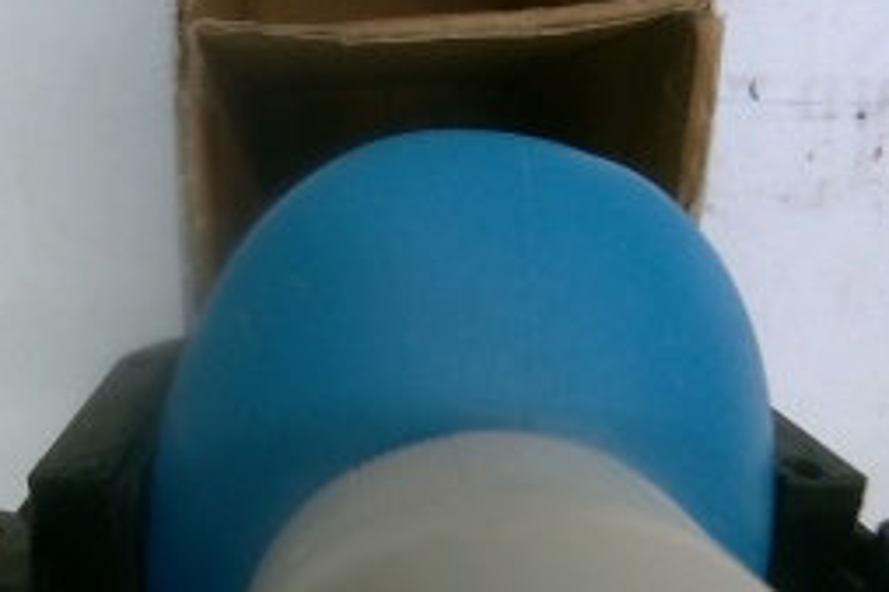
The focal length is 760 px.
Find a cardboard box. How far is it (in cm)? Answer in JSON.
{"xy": [372, 33], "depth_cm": 13.8}
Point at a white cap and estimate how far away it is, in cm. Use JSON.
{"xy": [484, 523], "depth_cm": 5.3}
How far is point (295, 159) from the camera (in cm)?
30.4
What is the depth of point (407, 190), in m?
0.08
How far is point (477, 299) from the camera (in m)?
0.07
